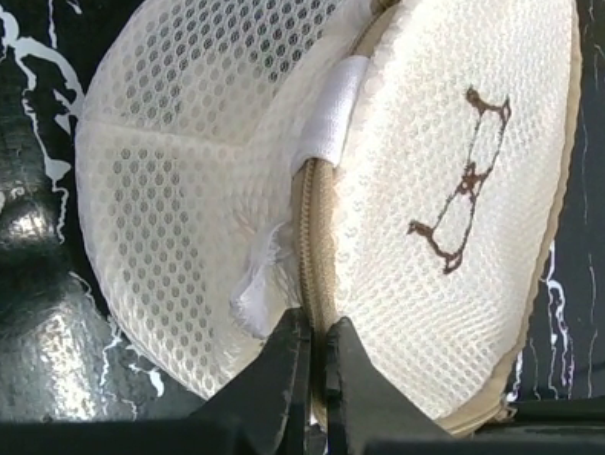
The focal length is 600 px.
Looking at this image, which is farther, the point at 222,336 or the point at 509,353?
the point at 509,353

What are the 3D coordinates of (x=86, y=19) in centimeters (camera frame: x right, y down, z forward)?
(-7.1, -6.9, 20.2)

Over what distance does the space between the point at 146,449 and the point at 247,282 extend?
0.340ft

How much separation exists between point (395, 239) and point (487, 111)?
0.161 feet

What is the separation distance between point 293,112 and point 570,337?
343 mm

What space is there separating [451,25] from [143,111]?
85 millimetres

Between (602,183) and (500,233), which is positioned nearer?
(500,233)

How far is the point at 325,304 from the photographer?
0.128 m

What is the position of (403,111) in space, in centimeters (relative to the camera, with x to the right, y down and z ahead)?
(2.3, -2.7, 13.7)

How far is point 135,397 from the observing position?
0.222 meters

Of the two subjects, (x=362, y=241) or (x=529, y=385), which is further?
(x=529, y=385)

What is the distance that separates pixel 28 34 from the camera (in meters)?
0.193

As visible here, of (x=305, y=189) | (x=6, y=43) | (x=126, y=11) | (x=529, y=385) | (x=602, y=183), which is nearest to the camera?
(x=305, y=189)

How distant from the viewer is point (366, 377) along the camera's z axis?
99 mm

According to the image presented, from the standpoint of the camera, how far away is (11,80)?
0.191 meters

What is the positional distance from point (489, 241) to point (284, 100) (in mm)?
90

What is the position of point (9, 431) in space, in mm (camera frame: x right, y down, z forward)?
(-17, 12, 35)

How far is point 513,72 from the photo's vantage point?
0.571ft

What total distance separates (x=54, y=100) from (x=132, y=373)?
0.099 meters

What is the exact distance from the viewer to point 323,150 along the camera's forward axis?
122 millimetres

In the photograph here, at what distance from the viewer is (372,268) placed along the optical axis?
0.493 ft

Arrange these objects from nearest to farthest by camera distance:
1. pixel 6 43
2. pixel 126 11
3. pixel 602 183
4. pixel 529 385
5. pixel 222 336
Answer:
pixel 222 336 → pixel 6 43 → pixel 126 11 → pixel 529 385 → pixel 602 183

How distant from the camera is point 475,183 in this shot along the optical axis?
6.94 inches
